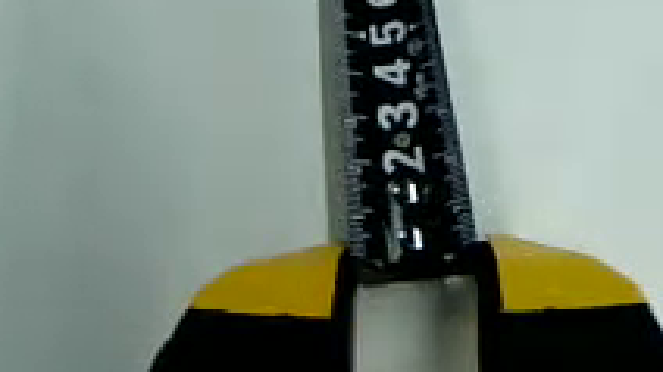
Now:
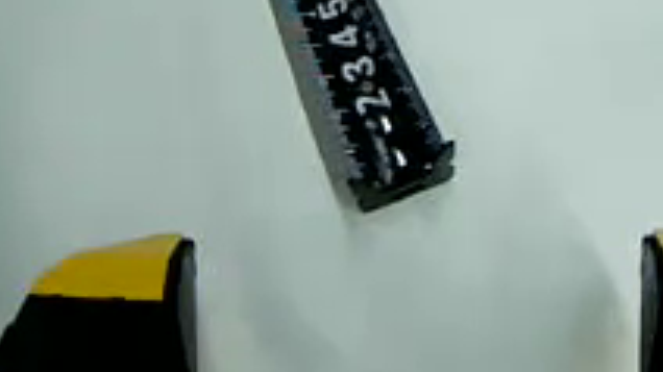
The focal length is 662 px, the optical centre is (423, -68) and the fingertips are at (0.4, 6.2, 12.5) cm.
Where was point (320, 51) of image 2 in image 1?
[360, 81]
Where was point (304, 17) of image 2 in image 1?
[351, 37]
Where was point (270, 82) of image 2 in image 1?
[297, 92]
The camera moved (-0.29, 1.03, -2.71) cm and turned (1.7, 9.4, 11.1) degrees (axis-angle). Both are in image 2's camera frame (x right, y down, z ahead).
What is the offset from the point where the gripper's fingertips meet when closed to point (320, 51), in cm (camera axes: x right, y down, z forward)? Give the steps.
Match in image 1: (360, 81)
Lens distortion: small
Corrected for the turn = (360, 81) rotated by (-1.7, -9.4, -11.1) degrees = (281, 126)
Disparity in y = 126 - 51 = 75 px
Pixels from centre = 126 - (-68) = 194 px
Depth = (focal length * move down - pixels from centre * move ahead) / disparity = (662 * 1.03 - 194 * (-2.71)) / 75 = (681.86 - (-525.74)) / 75 = 1207.6 / 75 = 16.1 cm
Right of the camera = (x - centre x) * depth / focal length = (320 - 423) * 16.1 / 662 = -2.5 cm
Down from the camera = (y - centre y) * depth / focal length = (51 - (-68)) * 16.1 / 662 = 2.9 cm
From the fingertips = (right, down, depth) - fingertips = (-2.5, 2.9, 16.1) - (0.4, 6.2, 12.5) = (-2.9, -3.3, 3.6) cm
Would closing now pinch that exact spot? no
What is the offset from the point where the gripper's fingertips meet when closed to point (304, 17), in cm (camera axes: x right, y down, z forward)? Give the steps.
Match in image 1: (351, 37)
Lens distortion: small
Corrected for the turn = (351, 37) rotated by (-1.7, -9.4, -11.1) degrees = (263, 84)
Disparity in y = 84 - 17 = 67 px
Pixels from centre = 84 - (-68) = 152 px
Depth = (focal length * move down - pixels from centre * move ahead) / disparity = (662 * 1.03 - 152 * (-2.71)) / 67 = (681.86 - (-411.92)) / 67 = 1093.78 / 67 = 16.3 cm
Right of the camera = (x - centre x) * depth / focal length = (304 - 423) * 16.3 / 662 = -2.9 cm
Down from the camera = (y - centre y) * depth / focal length = (17 - (-68)) * 16.3 / 662 = 2.1 cm
From the fingertips = (right, down, depth) - fingertips = (-2.9, 2.1, 16.3) - (0.4, 6.2, 12.5) = (-3.3, -4.1, 3.8) cm
Would closing now pinch that exact spot? no
